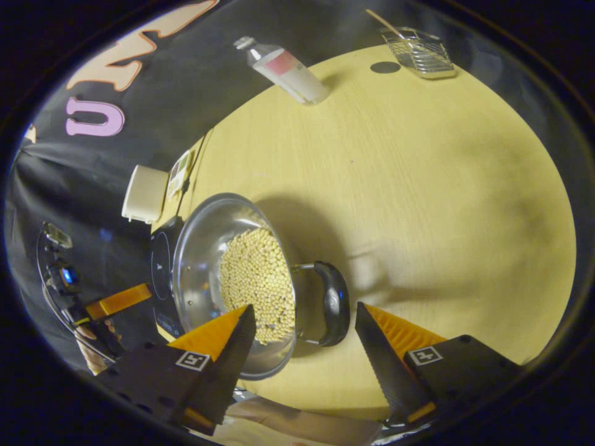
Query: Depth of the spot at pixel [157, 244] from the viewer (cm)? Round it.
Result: Approx. 45 cm.
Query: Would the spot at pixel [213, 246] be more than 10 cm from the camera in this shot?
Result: Yes.
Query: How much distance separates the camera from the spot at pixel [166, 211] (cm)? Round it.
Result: Approx. 61 cm.
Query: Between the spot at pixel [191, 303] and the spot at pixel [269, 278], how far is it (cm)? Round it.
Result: Approx. 17 cm.
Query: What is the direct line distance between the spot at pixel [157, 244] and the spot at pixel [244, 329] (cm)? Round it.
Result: Approx. 49 cm.
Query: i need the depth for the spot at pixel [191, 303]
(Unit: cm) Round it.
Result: Approx. 29 cm.
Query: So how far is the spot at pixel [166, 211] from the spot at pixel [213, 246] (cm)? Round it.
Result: Approx. 46 cm.
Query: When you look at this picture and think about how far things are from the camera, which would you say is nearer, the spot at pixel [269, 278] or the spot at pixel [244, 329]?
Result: The spot at pixel [244, 329].
